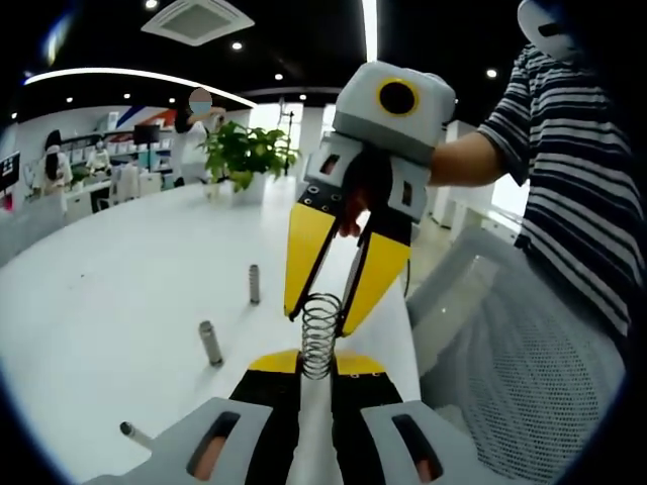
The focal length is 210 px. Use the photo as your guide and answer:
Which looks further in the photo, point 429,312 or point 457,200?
point 457,200

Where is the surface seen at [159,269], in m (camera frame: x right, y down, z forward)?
(-0.295, 0.035, 0.313)

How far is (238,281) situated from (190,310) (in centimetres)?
9.8

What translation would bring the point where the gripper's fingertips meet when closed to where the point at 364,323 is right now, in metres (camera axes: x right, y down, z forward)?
(0.056, 0.040, 0.155)

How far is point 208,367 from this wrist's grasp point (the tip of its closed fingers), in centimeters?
14.5

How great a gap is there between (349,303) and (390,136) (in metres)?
0.12

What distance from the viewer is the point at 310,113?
4.37 meters

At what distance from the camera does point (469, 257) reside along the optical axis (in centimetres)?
25.7

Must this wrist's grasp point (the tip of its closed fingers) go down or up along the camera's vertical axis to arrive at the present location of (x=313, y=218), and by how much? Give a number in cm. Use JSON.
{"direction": "up", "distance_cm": 7.3}

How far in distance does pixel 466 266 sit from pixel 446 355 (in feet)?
0.43

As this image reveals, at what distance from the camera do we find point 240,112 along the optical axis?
4.49 metres

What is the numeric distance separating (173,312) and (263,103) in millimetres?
5815

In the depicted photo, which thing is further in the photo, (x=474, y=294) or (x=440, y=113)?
(x=474, y=294)

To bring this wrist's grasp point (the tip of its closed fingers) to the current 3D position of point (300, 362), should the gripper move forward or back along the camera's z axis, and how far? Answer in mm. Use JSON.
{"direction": "back", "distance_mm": 21}

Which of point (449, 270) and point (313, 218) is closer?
point (313, 218)

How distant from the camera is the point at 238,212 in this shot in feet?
2.23

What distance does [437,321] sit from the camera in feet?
0.92

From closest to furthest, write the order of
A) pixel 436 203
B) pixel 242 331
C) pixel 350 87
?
pixel 350 87, pixel 242 331, pixel 436 203

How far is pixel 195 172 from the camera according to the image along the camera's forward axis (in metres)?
1.15

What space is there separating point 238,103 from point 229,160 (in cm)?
535.0

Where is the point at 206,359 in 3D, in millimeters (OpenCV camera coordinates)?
(-120, 116, 184)

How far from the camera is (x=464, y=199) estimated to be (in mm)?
3526

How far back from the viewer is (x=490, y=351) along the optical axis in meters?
0.18

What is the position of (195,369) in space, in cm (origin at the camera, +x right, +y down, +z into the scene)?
(-12.7, 12.2, 16.8)

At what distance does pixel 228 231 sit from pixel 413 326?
468 mm

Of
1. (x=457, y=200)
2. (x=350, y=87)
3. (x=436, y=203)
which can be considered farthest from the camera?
(x=436, y=203)

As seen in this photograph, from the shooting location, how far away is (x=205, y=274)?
1.074 ft
